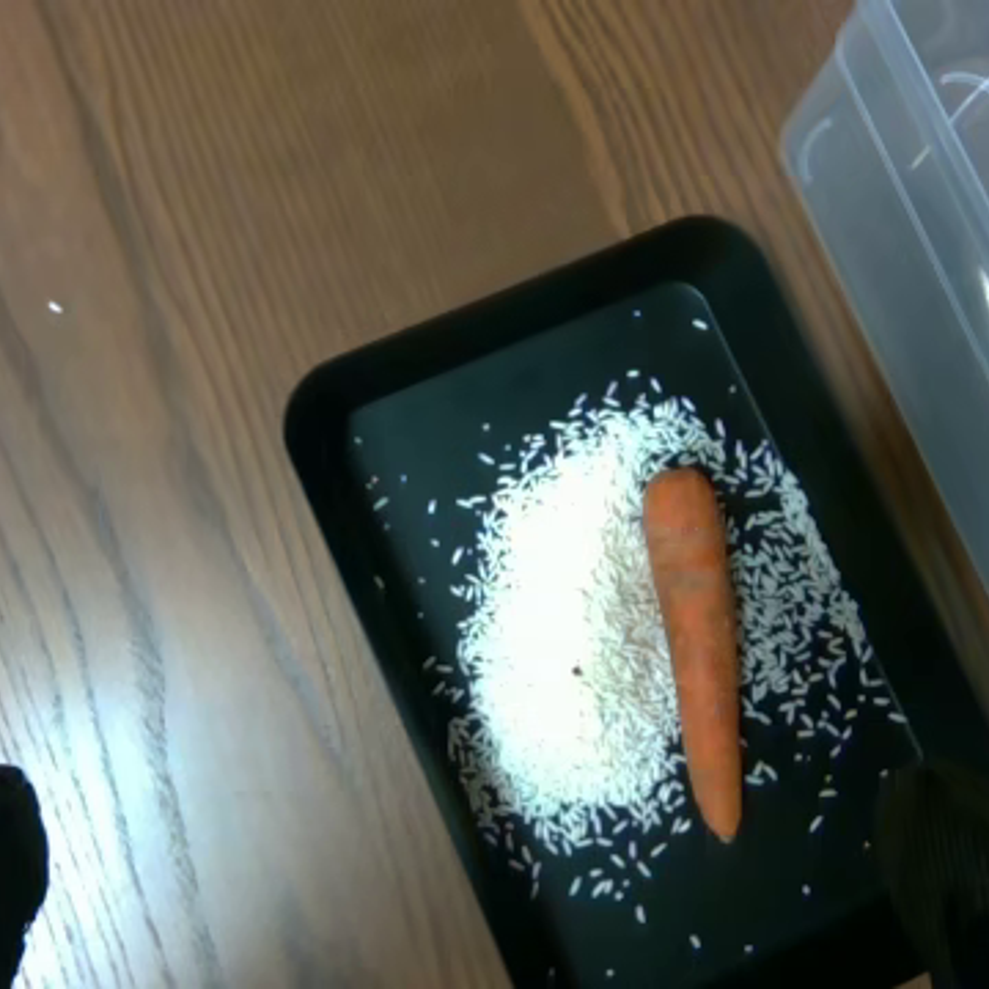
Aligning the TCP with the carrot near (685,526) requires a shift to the right.
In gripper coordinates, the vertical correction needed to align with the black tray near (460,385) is 0.044 m down.
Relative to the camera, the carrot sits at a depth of 0.325 m.
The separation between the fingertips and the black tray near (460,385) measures 0.270 m.
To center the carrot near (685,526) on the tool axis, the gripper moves 0.083 m right and 0.081 m down.
